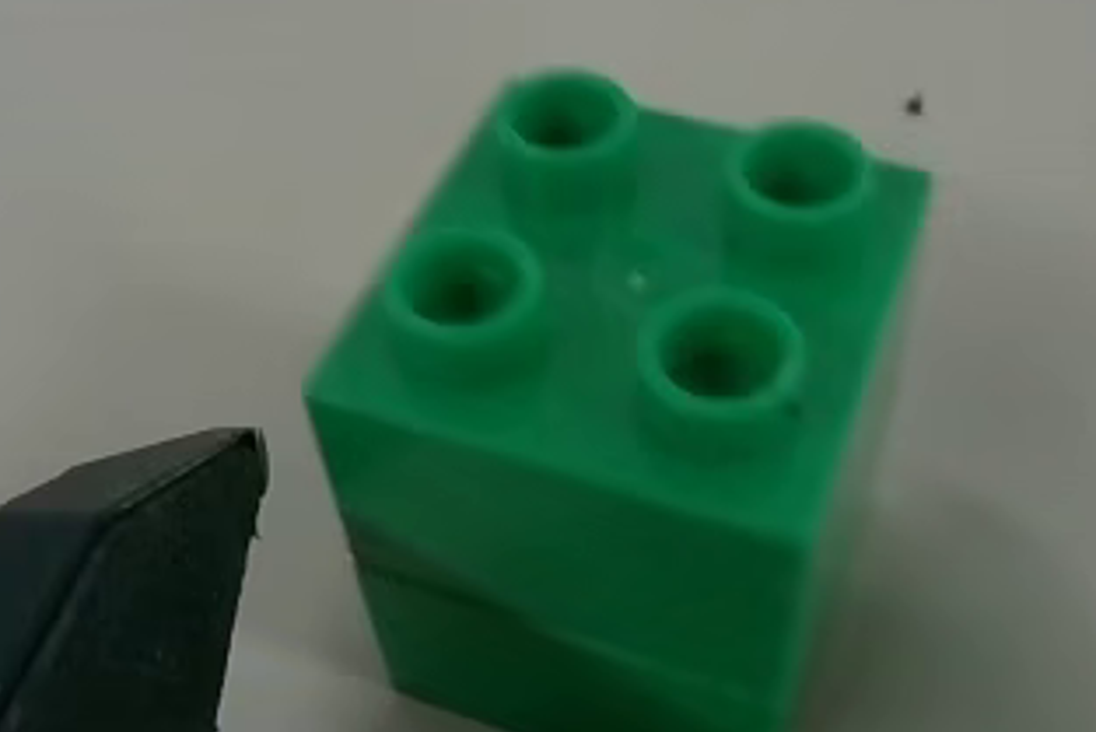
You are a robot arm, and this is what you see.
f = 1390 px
### Hey, how wide's the small green studded plastic cube at (632, 415)? A rough figure will do.
roughly 4 centimetres

### Looking at this picture, how long is the small green studded plastic cube at (632, 415)? A rough figure will do.
roughly 5 centimetres

### How far into the scene is the small green studded plastic cube at (632, 415), counting from the camera? A rough figure will do.
roughly 9 centimetres

